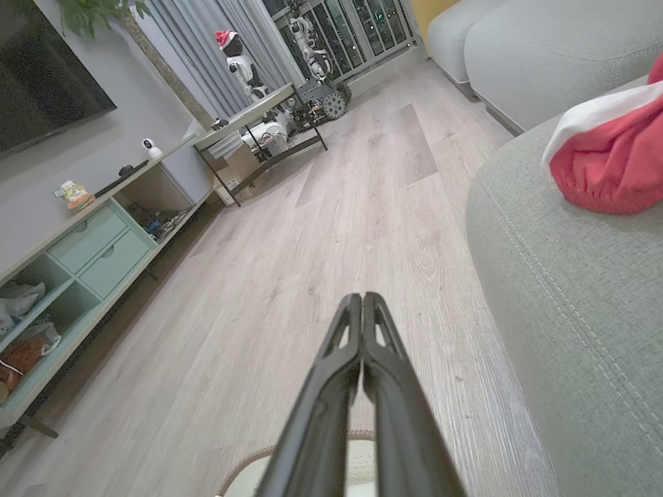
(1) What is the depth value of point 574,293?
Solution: roughly 0.24 m
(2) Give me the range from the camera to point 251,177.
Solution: roughly 2.38 m
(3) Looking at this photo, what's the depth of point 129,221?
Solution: roughly 1.76 m
